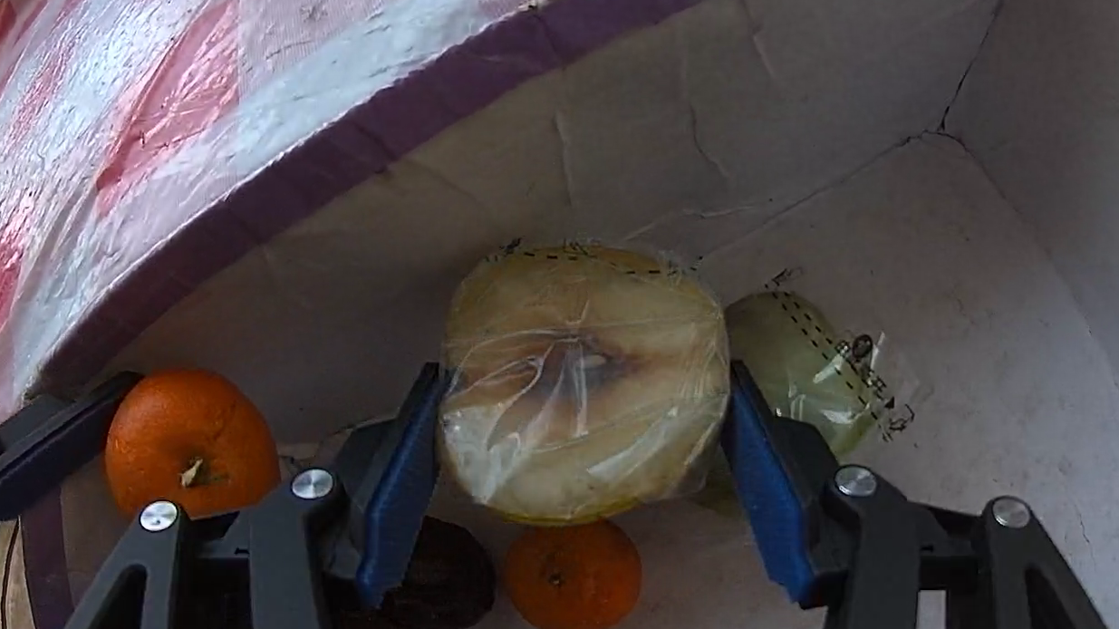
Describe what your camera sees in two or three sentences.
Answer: I'm looking down into a pale box with a purple edge, where there are two orange citrus fruits, a dark round item and a pale green item in clear wrap. In front of me, a halved, pale yellow fruit wrapped in clear plastic sits between my blue-padded fingers. Shiny red, pink and white material lies outside the box at the upper left.
In this image, is the plastic-wrapped cut yellow fruit at (583,380) narrower than 0.1 m? Return a boolean.
Answer: True
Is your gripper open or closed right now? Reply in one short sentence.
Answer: It is partly open, with its fingers on either side of a wrapped fruit.
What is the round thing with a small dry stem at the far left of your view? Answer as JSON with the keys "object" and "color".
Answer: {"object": "citrus fruit", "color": "orange"}
